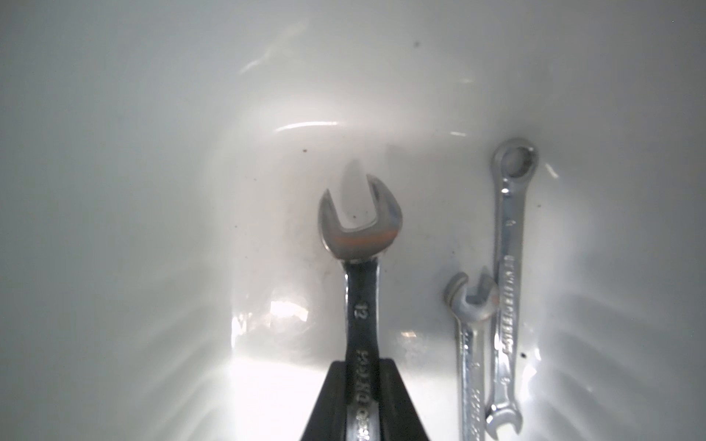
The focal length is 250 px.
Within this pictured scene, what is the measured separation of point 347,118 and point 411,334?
0.281 feet

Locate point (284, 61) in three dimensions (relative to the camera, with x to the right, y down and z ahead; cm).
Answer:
(-2.3, -5.0, 8.1)

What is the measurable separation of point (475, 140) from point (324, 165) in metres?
0.056

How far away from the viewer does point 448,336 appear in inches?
4.25

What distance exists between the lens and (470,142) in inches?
3.55

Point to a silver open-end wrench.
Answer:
[360, 236]

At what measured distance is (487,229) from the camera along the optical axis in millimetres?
98

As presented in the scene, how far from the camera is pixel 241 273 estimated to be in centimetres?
10.0

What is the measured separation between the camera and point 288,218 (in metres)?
0.094

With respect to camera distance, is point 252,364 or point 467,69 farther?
point 252,364

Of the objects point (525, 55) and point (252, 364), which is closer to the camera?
point (525, 55)

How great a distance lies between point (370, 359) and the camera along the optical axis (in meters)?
0.086

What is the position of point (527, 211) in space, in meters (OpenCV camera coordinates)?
(0.067, -0.005, 0.096)

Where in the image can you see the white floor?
(153, 229)

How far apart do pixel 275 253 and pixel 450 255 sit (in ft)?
0.231

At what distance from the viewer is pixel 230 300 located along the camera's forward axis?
103mm

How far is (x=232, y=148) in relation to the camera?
0.285 ft

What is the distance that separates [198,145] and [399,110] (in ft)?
0.231
